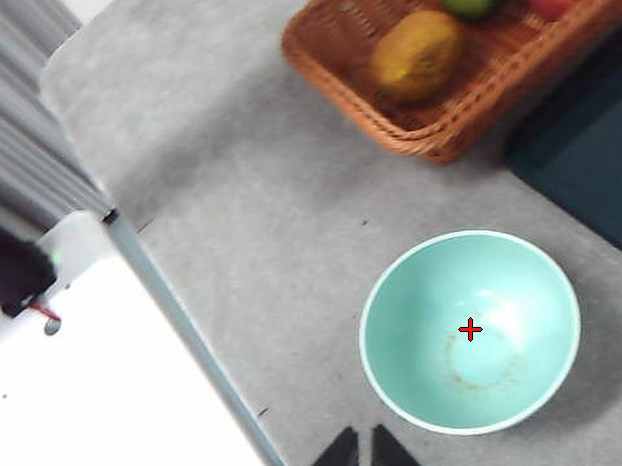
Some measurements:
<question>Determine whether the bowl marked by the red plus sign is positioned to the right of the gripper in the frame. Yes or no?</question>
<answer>Yes</answer>
